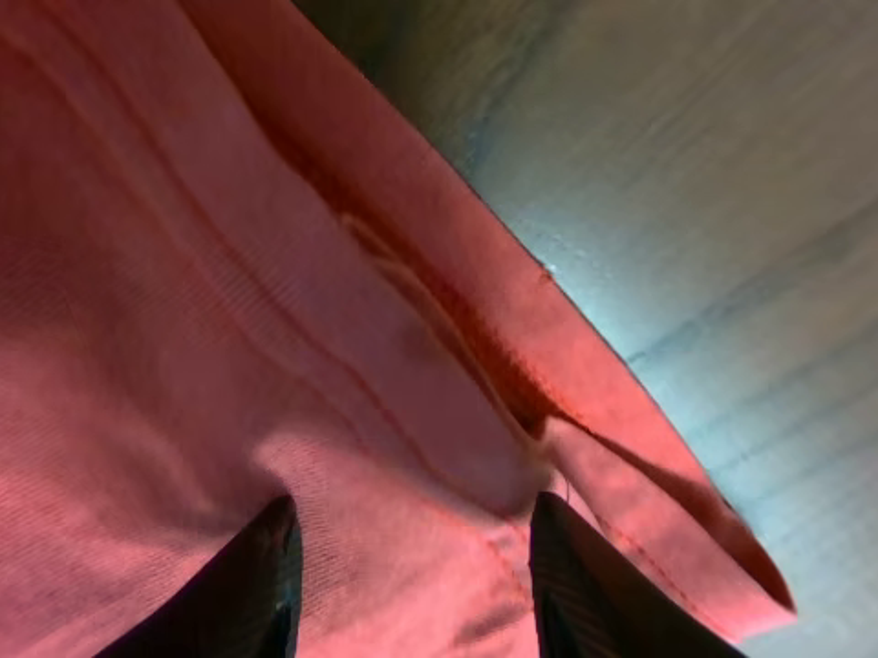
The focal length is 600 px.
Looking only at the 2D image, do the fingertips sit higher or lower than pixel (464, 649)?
The fingertips are higher in the 2D image.
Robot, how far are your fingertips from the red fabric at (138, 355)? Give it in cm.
The gap is 5.1 cm.
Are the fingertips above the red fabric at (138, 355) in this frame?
No.
